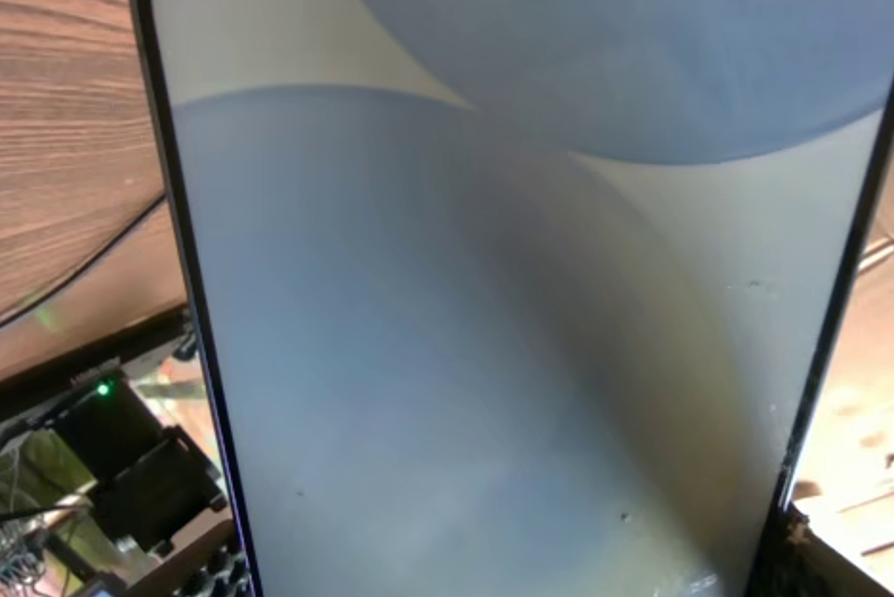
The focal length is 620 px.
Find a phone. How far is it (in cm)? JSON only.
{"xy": [525, 187], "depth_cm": 6.5}
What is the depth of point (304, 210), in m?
0.067
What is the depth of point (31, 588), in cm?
136.2
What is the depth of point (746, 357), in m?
0.074
